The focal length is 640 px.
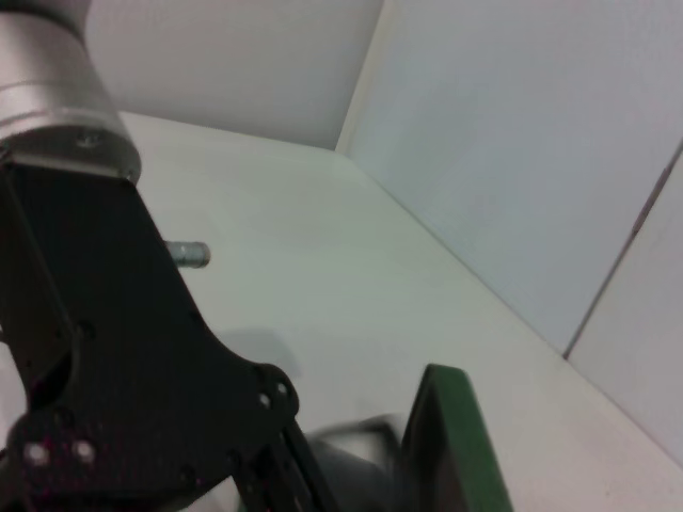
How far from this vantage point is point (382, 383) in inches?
14.95

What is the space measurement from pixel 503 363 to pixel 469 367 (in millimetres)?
36

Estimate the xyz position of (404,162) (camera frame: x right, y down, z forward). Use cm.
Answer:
(5.7, -9.7, 65.4)

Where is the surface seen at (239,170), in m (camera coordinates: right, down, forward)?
(-0.102, -0.083, 0.604)

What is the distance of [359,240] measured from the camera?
55.3 cm

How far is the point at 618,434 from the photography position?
423mm

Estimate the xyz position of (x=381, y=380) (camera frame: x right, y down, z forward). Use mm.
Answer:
(19, 72, 383)

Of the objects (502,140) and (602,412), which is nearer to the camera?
(602,412)

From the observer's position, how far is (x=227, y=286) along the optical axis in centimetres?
41.5

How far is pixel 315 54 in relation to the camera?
2.244 feet

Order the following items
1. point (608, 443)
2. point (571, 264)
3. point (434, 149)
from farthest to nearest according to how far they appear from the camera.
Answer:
point (434, 149)
point (571, 264)
point (608, 443)

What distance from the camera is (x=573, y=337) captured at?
484mm

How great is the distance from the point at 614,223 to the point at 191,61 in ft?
1.379

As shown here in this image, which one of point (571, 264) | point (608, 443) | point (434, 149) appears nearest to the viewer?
point (608, 443)

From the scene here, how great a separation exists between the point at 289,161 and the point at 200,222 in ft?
0.694

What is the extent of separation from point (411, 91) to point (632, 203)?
0.896 feet

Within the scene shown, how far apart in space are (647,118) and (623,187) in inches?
1.85

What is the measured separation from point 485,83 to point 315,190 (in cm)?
18.3

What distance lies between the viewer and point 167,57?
0.626 metres

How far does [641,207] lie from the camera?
438 mm

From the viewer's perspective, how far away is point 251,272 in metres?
0.441

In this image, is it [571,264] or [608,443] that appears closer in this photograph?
[608,443]
